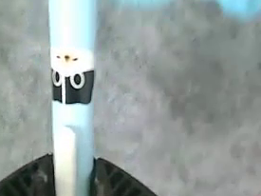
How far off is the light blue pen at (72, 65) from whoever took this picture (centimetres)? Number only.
10.8
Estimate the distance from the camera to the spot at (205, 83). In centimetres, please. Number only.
20.3
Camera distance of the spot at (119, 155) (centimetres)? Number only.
21.4
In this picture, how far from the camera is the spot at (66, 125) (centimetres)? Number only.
11.5
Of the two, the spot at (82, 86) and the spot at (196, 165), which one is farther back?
spot at (196, 165)
